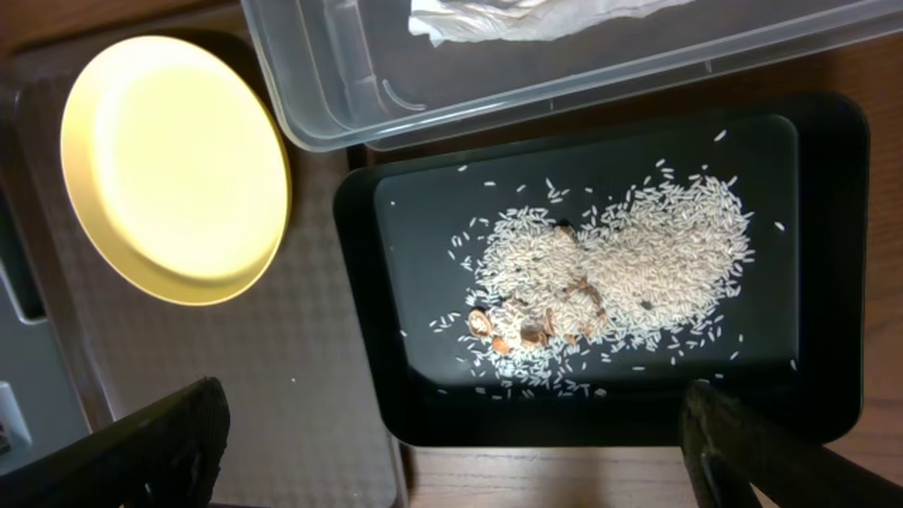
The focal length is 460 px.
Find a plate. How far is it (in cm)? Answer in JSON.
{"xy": [174, 154], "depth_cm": 33.1}
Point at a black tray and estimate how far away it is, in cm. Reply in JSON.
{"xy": [795, 146], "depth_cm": 24.5}
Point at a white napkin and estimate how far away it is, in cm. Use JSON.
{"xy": [459, 27], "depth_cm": 24.6}
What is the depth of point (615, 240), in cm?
27.7
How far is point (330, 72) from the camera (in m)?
0.28
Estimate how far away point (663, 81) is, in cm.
25.2
